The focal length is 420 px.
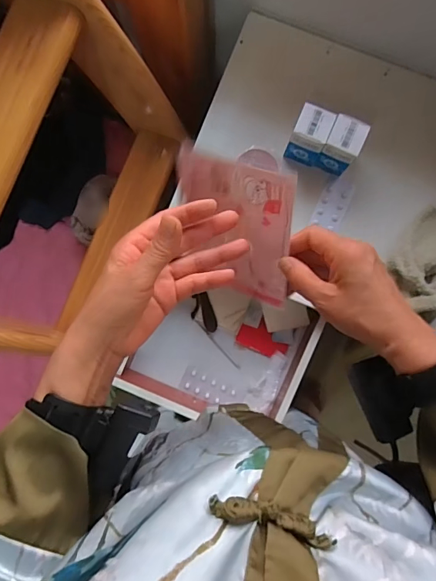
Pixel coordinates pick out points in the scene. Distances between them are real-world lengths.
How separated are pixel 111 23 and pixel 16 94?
0.440 feet

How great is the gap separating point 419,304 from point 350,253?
308 mm

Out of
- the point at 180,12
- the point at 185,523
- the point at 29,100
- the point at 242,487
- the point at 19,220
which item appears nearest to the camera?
the point at 185,523

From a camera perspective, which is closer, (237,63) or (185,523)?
(185,523)

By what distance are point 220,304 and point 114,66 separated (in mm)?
372

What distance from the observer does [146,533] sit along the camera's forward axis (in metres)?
0.234

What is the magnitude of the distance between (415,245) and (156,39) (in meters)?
0.480

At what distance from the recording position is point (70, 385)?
32.1 cm

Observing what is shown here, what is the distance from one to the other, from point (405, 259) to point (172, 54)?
46.1cm

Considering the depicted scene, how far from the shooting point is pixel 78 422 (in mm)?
319

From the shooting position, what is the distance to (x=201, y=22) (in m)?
0.640

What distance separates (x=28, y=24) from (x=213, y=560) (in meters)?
0.514

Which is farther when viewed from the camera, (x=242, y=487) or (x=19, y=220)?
(x=19, y=220)

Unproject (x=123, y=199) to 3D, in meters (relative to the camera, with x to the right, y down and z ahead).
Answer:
(-0.154, -0.149, 0.694)

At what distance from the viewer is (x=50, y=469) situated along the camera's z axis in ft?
1.016

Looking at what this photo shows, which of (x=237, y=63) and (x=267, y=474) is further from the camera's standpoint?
(x=237, y=63)

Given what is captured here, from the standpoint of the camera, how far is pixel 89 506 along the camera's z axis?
0.329 m

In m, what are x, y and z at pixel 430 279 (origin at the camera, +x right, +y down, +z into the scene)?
(0.301, -0.016, 0.602)

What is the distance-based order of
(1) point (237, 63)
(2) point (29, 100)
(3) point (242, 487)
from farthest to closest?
(1) point (237, 63)
(2) point (29, 100)
(3) point (242, 487)

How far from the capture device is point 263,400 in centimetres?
70.8

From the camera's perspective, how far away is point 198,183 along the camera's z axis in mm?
436

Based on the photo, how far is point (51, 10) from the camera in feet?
1.448

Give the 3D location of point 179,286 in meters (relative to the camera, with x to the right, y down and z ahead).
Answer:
(-0.034, -0.004, 0.371)
